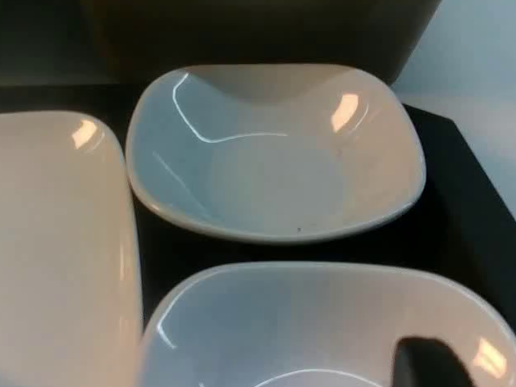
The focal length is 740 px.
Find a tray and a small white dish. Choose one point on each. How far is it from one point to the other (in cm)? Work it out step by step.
Tray: pixel (458, 238), depth ≈ 30.0 cm
Small white dish: pixel (275, 152), depth ≈ 36.9 cm
Gap across the image ≈ 7.9 cm
Depth gap = 36.9 - 30.0 = 6.9 cm
Total distance = √(gap across the image² + depth gap²) = √(7.9² + 6.9²) = 10.5 cm
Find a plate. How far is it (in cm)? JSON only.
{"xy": [20, 257], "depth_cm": 30.7}
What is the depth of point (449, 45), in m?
0.47
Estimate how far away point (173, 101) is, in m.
0.36
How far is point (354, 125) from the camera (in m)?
0.36
